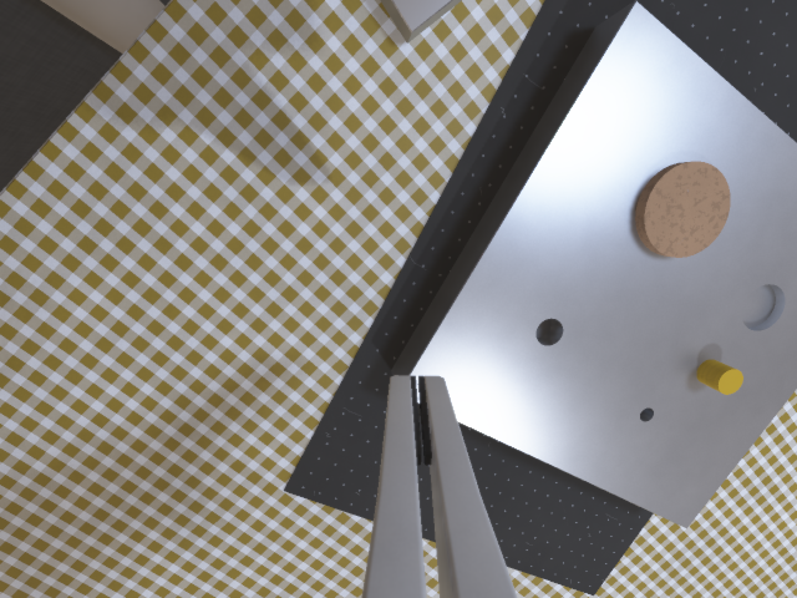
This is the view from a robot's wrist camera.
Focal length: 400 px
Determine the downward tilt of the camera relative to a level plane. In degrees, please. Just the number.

74

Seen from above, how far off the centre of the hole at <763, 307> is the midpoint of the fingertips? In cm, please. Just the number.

20

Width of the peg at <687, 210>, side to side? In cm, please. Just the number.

4

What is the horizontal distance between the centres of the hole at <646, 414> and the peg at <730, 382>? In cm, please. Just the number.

4

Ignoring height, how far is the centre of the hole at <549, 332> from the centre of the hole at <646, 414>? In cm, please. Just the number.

8

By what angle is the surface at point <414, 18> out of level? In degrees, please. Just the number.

1

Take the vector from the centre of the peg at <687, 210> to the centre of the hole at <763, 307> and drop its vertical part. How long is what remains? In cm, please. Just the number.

8

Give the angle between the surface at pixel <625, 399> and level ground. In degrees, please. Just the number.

0

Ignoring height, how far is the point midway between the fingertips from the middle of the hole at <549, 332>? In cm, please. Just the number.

8

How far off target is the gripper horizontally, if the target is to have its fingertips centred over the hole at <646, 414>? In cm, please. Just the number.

15

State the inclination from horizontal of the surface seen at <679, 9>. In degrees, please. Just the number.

0

